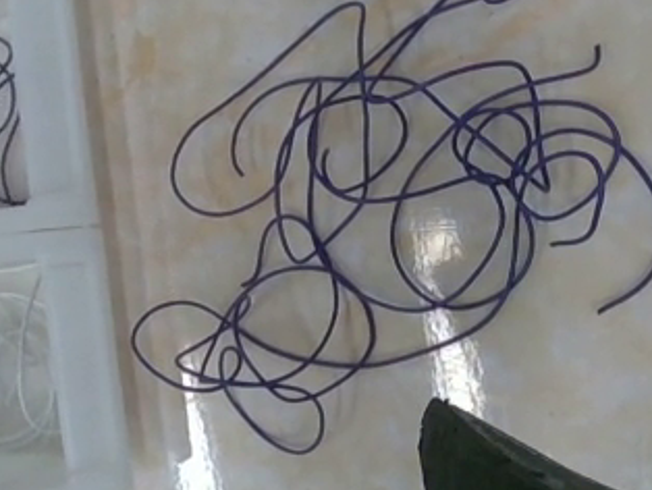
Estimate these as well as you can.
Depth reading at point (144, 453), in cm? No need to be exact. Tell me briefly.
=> Around 38 cm.
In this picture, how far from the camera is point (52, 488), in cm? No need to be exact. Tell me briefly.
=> Maybe 33 cm.
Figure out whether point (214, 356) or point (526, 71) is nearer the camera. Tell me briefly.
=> point (526, 71)
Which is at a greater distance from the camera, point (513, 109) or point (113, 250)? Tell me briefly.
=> Point (113, 250), by depth.
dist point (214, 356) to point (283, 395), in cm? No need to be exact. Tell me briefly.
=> About 4 cm apart.
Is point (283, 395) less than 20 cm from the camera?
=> No
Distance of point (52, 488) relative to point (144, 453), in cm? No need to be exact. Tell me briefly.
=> Somewhere around 6 cm.
